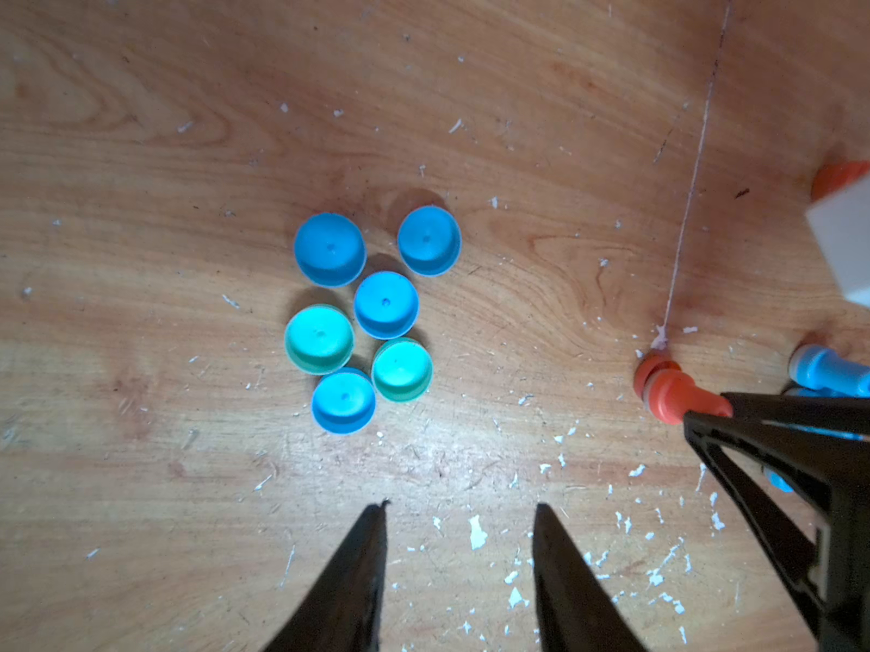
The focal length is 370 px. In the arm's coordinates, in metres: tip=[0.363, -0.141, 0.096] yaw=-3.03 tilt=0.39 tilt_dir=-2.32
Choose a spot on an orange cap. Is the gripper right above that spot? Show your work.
Orange cap: at (835, 175)
Spot straight below the gripper: (406, 402)
Offset right in the picture ≈ 0.237 m
Offset up in the picture ≈ 0.095 m
Picture right, in the arm's axes = (cos(yaw), sin(yaw)) = (cos(-3.03), sin(-3.03)) = (-0.994, -0.111)
Picture up, in the arm's axes = (-sin(yaw), cos(yaw)) = (0.111, -0.994)
Move = offset right × picture right + offset up × picture up = 0.237 × (-0.994, -0.111) + 0.095 × (0.111, -0.994) = (-0.225, -0.121) m
Goal = tip + move = (0.363, -0.141) + (-0.225, -0.121) = (0.138, -0.262) m
Distance to move = √((-0.225)² + (-0.121)²) = 0.255 m
Lined up (within 0.02 m)? 0.255 ≥ 0.02, so no
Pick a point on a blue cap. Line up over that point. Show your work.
Blue cap: at (327, 243)
Spot straight below the gripper: (406, 402)
Offset right in the picture ≈ -0.028 m
Offset up in the picture ≈ 0.066 m
Picture right, in the arm's axes = (cos(yaw), sin(yaw)) = (cos(-3.03), sin(-3.03)) = (-0.994, -0.111)
Picture up, in the arm's axes = (-sin(yaw), cos(yaw)) = (0.111, -0.994)
Move = offset right × picture right + offset up × picture up = -0.028 × (-0.994, -0.111) + 0.066 × (0.111, -0.994) = (0.035, -0.062) m
Goal = tip + move = (0.363, -0.141) + (0.035, -0.062) = (0.398, -0.203) m
Distance to move = √(0.035² + (-0.062)²) = 0.071 m
Lined up already (within 0.02 m)? 0.071 ≥ 0.02, so no
